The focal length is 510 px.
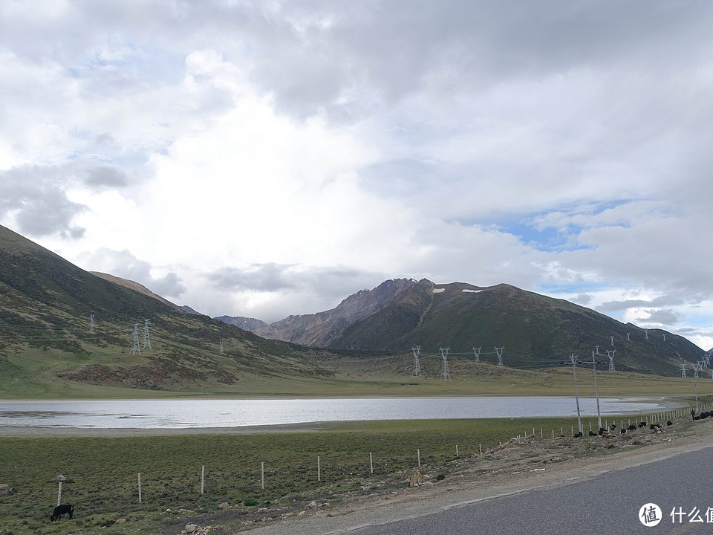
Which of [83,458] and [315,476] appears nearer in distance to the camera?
[315,476]

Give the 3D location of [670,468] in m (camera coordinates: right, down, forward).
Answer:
(16.38, 10.54, 26.12)

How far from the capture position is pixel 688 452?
32.4 metres

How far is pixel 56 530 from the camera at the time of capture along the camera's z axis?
2671 centimetres

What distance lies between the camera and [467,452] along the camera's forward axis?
50.6 m

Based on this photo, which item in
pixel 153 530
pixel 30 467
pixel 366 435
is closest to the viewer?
pixel 153 530

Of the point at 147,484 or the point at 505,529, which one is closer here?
the point at 505,529

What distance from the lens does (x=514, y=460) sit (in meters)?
40.4

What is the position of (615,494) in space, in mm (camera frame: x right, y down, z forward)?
(10539, 9275, 20401)

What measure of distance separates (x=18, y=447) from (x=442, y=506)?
55881 mm

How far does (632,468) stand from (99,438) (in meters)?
63.2

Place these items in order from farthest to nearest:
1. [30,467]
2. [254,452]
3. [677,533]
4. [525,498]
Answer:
[254,452], [30,467], [525,498], [677,533]

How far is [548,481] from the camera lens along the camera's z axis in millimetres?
24914

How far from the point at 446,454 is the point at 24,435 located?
5647 cm

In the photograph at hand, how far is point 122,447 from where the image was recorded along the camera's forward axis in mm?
58369

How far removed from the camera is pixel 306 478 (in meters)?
39.7

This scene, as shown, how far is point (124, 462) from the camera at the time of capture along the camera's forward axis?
161 feet

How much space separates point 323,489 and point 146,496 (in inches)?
469

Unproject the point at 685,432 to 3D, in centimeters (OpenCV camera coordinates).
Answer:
(3608, 1817, 5492)

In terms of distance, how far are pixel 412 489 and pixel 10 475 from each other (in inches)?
1369

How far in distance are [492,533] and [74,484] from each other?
35.7 m

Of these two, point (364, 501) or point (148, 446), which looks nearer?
point (364, 501)

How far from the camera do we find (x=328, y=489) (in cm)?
3406
